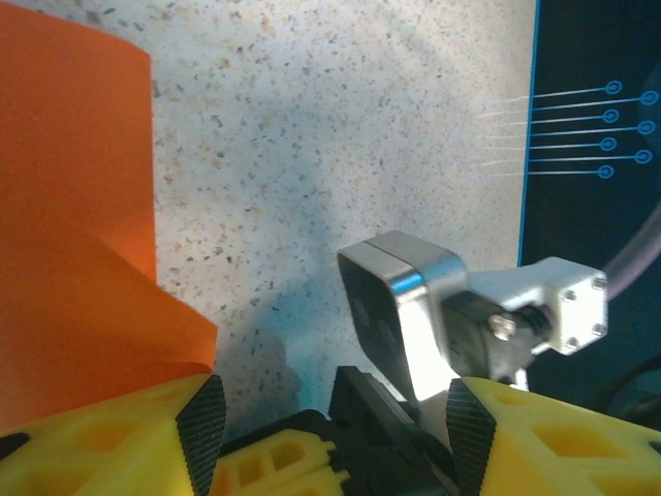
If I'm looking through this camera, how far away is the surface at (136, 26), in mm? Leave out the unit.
107
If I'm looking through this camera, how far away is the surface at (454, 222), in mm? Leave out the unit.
326
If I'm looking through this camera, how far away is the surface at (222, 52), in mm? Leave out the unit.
130
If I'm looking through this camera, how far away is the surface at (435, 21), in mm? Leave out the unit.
263
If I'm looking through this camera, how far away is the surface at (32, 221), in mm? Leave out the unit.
89
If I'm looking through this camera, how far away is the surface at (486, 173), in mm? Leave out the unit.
391
